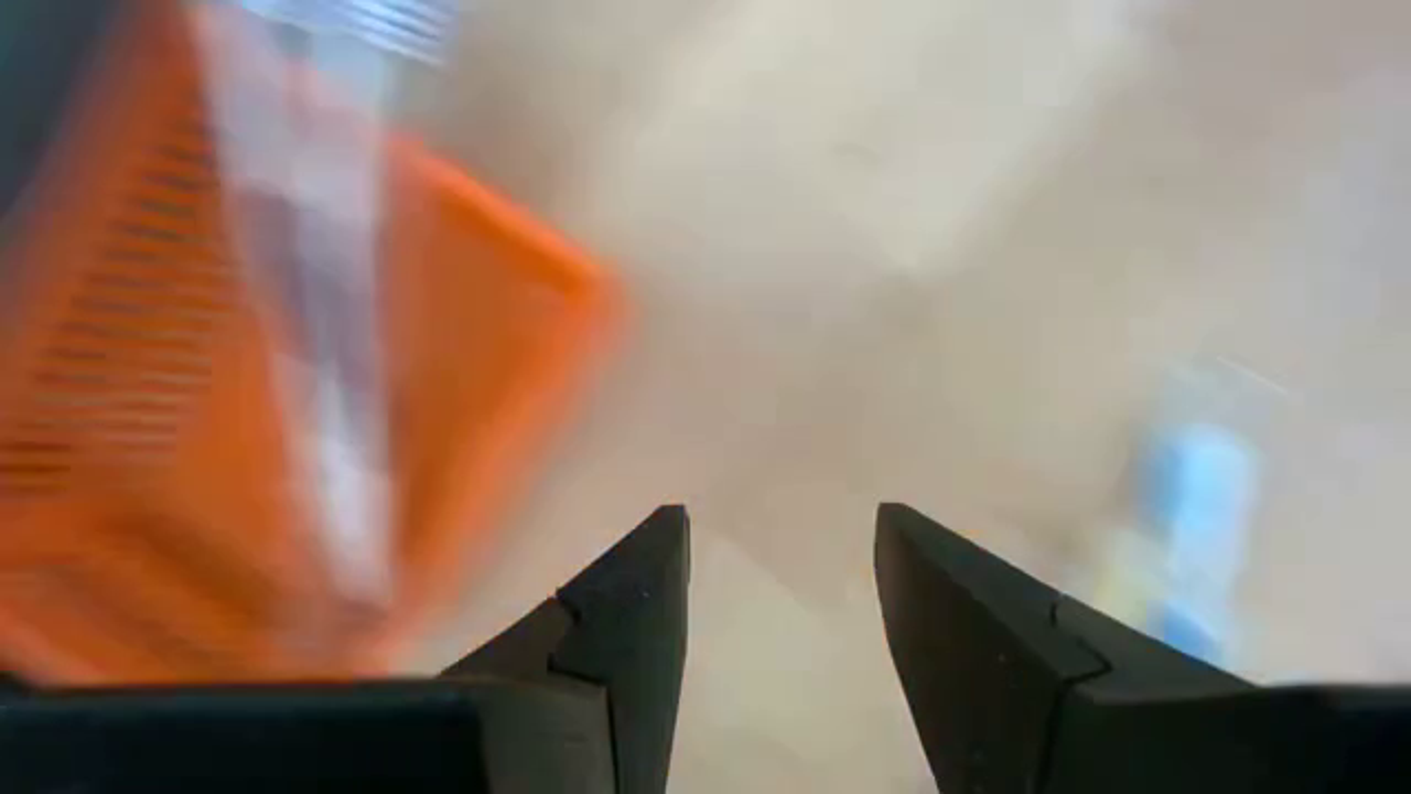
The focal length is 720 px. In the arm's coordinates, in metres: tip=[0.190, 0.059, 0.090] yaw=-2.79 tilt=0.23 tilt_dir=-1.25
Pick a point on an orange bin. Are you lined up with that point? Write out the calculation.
Orange bin: at (164, 574)
Where the gripper would land: (745, 430)
Offset right in the picture ≈ -0.161 m
Offset up in the picture ≈ -0.037 m
Picture right, in the arm's axes = (cos(yaw), sin(yaw)) = (cos(-2.79), sin(-2.79)) = (-0.939, -0.344)
Picture up, in the arm's axes = (-sin(yaw), cos(yaw)) = (0.344, -0.939)
Move = offset right × picture right + offset up × picture up = -0.161 × (-0.939, -0.344) + (-0.037) × (0.344, -0.939) = (0.138, 0.090) m
Goal = tip + move = (0.190, 0.059) + (0.138, 0.090) = (0.328, 0.149) m
Distance to move = √(0.138² + 0.090²) = 0.165 m
Lined up (within 0.02 m)? 0.165 ≥ 0.02, so no
